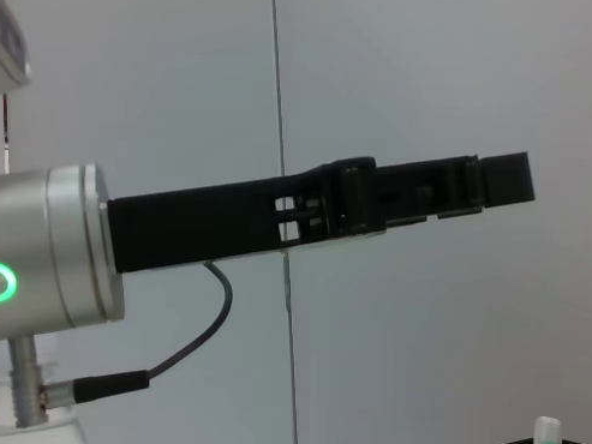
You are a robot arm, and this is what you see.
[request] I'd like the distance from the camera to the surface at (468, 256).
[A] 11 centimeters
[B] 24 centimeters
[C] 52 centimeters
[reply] C
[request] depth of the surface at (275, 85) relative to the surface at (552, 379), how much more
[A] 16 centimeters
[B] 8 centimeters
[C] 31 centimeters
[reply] A
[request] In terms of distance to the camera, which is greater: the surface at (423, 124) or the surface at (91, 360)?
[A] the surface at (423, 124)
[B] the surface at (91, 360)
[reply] B
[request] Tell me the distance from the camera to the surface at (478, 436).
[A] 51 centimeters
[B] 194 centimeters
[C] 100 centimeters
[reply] A
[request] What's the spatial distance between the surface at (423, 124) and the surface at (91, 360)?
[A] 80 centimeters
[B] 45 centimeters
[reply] B
